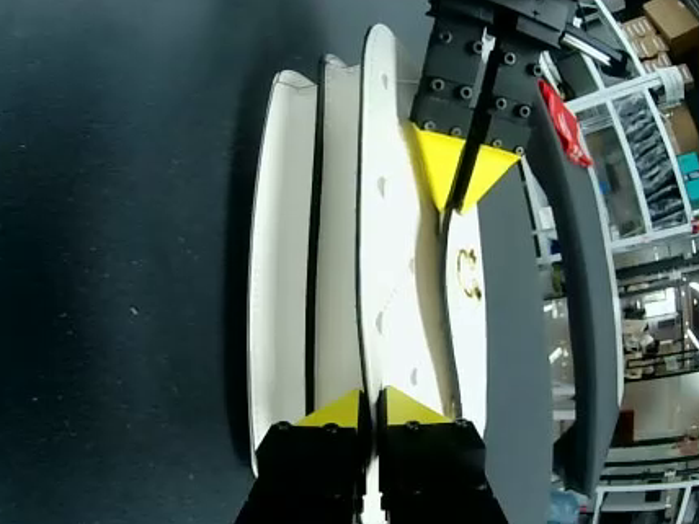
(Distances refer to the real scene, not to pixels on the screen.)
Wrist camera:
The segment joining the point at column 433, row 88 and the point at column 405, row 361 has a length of 4.3 inches.
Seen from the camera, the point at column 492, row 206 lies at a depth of 14.8 inches.
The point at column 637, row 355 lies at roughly 146.5 inches from the camera.
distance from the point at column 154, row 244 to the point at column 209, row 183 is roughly 1.6 inches
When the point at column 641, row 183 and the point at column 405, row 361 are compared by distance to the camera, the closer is the point at column 405, row 361.
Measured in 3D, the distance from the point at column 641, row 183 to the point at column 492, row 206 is 98.3 inches.
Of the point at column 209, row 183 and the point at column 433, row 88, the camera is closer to the point at column 433, row 88.
